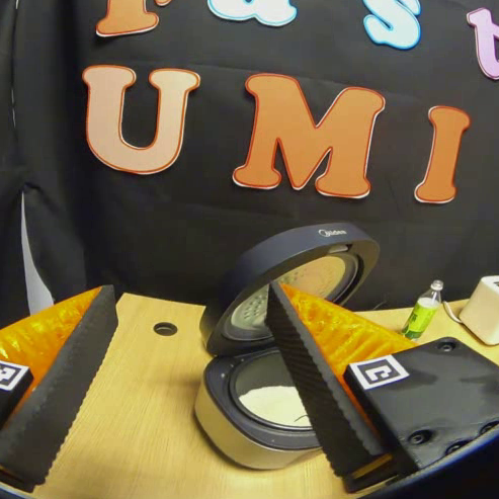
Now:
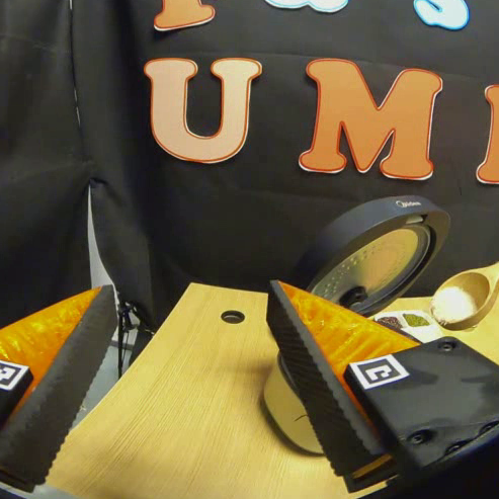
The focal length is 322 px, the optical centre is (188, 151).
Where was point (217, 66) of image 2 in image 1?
[155, 76]
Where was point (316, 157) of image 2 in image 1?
[250, 172]
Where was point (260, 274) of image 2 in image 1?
[190, 288]
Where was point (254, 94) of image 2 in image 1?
[191, 106]
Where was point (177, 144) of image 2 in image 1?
[111, 153]
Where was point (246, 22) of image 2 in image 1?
[189, 32]
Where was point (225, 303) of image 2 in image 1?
[157, 314]
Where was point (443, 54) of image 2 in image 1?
[389, 73]
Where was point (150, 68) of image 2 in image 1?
[88, 74]
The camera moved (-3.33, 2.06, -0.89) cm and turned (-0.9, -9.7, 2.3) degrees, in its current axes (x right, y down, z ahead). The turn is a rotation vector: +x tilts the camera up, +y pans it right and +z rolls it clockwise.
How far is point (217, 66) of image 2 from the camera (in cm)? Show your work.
Match in image 1: (155, 76)
Lens distortion: too large to triangulate
Estimated depth ≈ 81.4 cm
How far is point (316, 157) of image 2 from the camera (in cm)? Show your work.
Match in image 1: (250, 172)
Lens distortion: too large to triangulate
Estimated depth ≈ 75.7 cm
